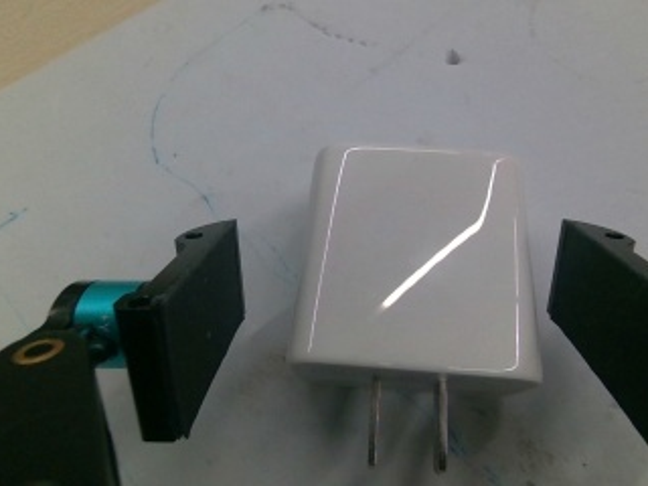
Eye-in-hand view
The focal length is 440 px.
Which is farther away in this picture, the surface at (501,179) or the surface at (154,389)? the surface at (501,179)
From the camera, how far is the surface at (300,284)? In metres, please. 0.085 metres
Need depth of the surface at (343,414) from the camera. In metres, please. 0.097 metres
